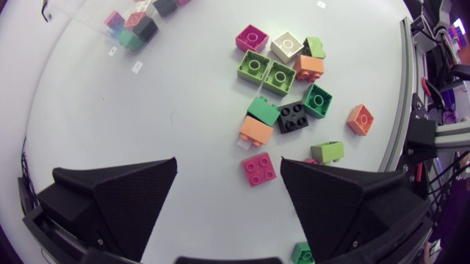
The breadth of the red brick is about 0.03 m.
